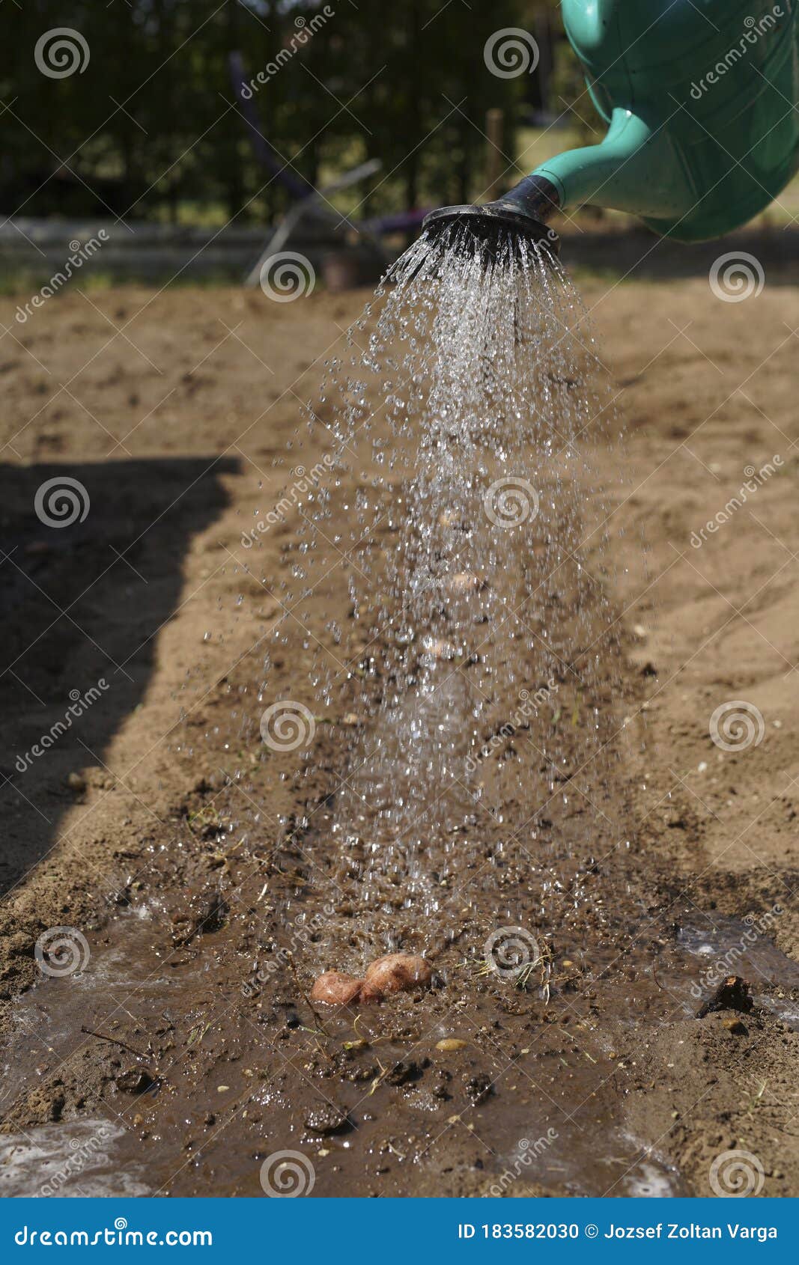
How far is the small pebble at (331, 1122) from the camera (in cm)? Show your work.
Edge pixels: (303, 1123), (353, 1123)
Actual span ≈ 11.4 cm
Apparent span = 353 - 303 = 50 px
Focal length ≈ 1210 px
Depth = focal length × actual span / apparent span = 1210 × 11.4 / 50 = 275.9 cm
